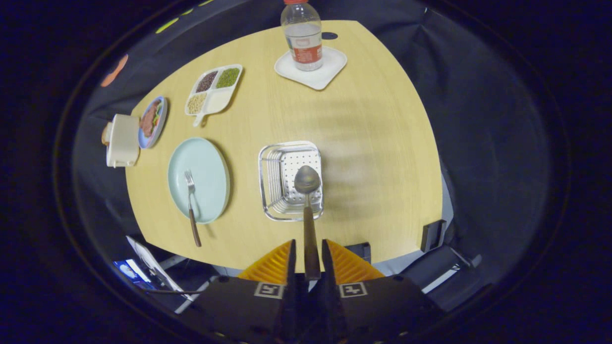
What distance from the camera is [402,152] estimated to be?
0.252 m

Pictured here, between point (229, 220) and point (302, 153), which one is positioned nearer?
point (302, 153)

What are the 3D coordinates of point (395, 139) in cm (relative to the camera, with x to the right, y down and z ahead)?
(16.3, -6.9, 25.4)

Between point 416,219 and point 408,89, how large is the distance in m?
0.318

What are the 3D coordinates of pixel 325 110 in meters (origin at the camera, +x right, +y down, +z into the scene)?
(0.034, -0.130, 0.273)

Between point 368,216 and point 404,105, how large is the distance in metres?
0.263

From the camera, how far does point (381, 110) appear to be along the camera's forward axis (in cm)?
25.8

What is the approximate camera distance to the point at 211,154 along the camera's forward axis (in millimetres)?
293

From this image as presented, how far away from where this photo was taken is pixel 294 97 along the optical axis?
281mm

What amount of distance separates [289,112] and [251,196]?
0.195 meters

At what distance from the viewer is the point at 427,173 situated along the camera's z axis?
24.4 cm

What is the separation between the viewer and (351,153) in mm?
266

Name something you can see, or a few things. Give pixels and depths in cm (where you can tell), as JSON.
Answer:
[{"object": "fork", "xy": [191, 206], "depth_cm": 29.7}, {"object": "wire cutlery holder", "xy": [291, 180]}, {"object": "spoon", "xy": [307, 190]}, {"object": "red-capped bottle", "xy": [302, 32]}, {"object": "pale green plate", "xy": [210, 165], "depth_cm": 29.7}, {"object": "white coaster", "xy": [316, 73], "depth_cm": 26.5}]

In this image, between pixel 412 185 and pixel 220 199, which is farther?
pixel 220 199

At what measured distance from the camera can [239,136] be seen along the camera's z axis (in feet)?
0.970

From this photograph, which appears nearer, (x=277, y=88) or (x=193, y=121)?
(x=277, y=88)

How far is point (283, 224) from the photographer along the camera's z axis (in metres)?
0.282

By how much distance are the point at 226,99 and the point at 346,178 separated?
0.319 m
